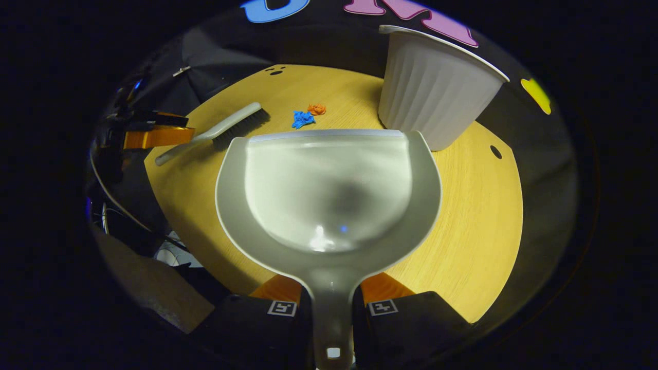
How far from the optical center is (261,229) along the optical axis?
0.143m

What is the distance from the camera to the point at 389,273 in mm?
191

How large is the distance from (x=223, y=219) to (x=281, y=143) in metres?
0.106

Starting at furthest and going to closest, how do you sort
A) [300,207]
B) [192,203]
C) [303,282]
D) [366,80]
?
1. [366,80]
2. [192,203]
3. [300,207]
4. [303,282]

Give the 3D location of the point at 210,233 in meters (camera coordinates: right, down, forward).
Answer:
(-0.200, 0.085, 0.213)

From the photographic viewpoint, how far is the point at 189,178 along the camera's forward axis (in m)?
0.261

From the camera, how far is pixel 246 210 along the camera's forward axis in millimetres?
144

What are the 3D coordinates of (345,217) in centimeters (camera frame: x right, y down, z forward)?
(1.4, 3.0, 15.0)

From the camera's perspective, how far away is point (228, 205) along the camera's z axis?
0.127 m

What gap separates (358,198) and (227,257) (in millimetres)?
218

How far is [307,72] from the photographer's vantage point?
0.471 metres

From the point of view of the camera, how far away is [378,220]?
14.7cm

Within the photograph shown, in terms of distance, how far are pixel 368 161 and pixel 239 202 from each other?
0.137 metres

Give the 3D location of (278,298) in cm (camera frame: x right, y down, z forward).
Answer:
(-3.1, 7.6, 7.6)

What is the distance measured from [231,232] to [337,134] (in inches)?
5.59

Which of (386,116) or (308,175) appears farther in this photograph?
(386,116)

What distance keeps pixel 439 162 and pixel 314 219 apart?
0.908 feet

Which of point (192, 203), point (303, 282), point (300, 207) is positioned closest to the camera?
point (303, 282)

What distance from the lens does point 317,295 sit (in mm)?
85

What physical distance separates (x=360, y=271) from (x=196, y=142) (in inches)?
12.95

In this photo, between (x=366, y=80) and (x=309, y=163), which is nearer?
(x=309, y=163)

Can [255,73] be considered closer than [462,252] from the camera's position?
No

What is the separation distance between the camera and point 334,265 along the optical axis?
4.52 inches
